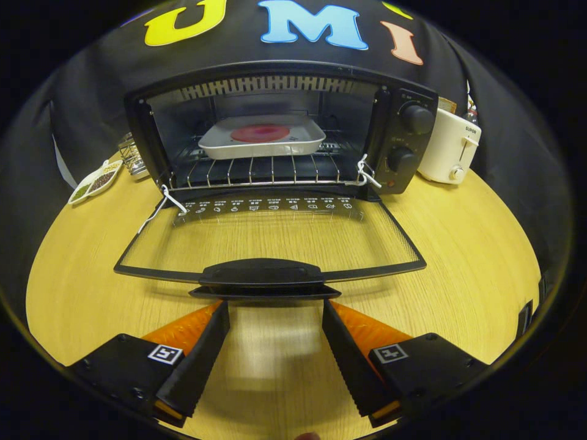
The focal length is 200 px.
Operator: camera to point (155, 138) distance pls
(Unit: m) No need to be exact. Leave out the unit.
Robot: 0.16
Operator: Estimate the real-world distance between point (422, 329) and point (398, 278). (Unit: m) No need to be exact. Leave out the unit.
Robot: 0.07
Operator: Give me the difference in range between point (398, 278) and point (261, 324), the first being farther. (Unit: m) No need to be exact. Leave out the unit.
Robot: 0.03
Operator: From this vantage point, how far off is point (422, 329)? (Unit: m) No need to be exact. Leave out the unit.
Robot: 0.12
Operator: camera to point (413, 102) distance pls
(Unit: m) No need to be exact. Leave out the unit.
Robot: 0.14
